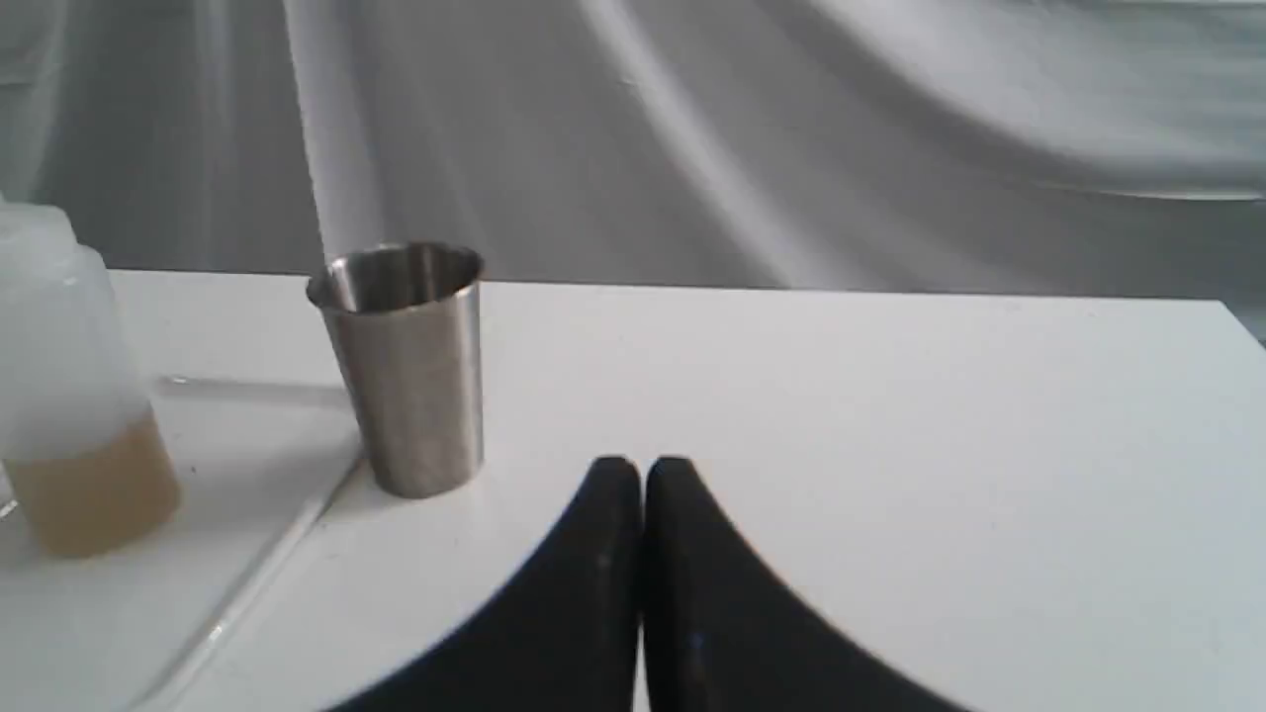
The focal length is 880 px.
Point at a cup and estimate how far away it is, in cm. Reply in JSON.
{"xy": [393, 293], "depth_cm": 49.4}
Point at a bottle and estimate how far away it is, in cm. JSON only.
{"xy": [85, 461], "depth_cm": 42.5}
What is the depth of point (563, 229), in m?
1.272
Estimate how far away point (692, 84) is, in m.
1.157
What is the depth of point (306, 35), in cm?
119.6
